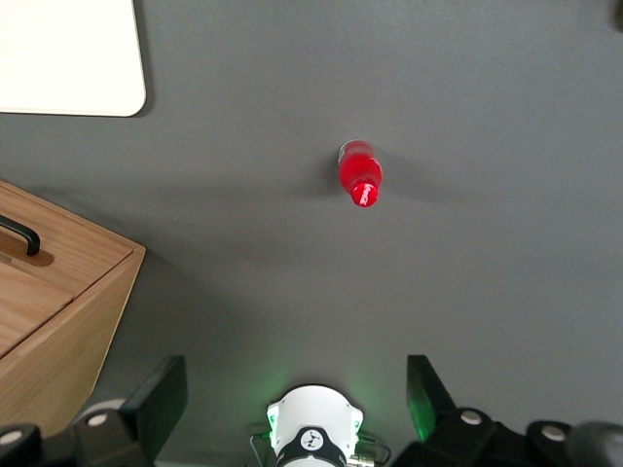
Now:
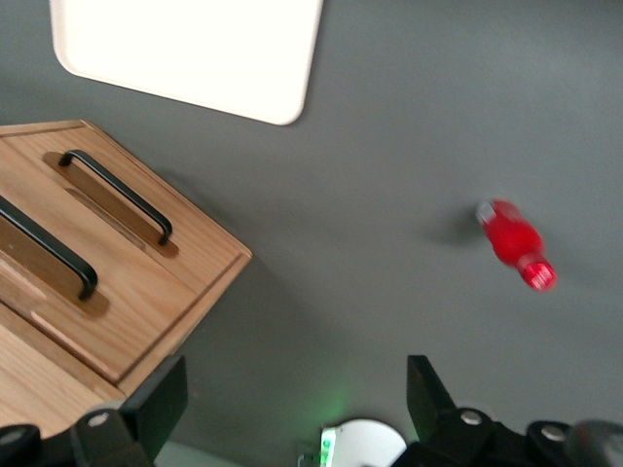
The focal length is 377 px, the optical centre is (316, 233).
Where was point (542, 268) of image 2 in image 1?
[365, 186]
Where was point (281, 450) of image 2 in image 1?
[238, 438]
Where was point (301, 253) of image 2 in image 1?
[192, 237]
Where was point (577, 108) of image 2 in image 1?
[394, 39]
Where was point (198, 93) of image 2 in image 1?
[44, 103]
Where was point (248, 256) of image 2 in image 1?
[142, 252]
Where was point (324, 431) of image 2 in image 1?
[269, 407]
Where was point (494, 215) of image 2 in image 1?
[344, 155]
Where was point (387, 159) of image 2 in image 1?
[241, 126]
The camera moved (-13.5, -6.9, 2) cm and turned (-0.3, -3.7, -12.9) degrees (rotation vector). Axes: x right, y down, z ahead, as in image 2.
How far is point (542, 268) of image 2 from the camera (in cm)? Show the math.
Match in image 1: (365, 186)
Lens distortion: small
Without the rotation = (365, 186) rotated by (0.3, 3.7, 12.9) degrees = (399, 198)
Disparity in x = 399 − 542 = -143 px
Pixels from centre = 399 − 316 = 83 px
Depth = (focal length × move right − pixels from centre × move ahead) / disparity = (377 × (-13.5) − 83 × 2) / (-143) = (-5089.5 − 166) / (-143) = -5255.5 / (-143) = 36.8 cm
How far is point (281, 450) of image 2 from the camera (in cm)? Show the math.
Match in image 1: (238, 438)
Lens distortion: small
Without the rotation = (238, 438) rotated by (0.3, 3.7, 12.9) degrees = (220, 413)
Disparity in x = 220 − 281 = -61 px
Pixels from centre = 220 − 316 = -96 px
Depth = (focal length × move right − pixels from centre × move ahead) / disparity = (377 × (-13.5) − (-96) × 2) / (-61) = (-5089.5 − (-192)) / (-61) = -4897.5 / (-61) = 80.3 cm
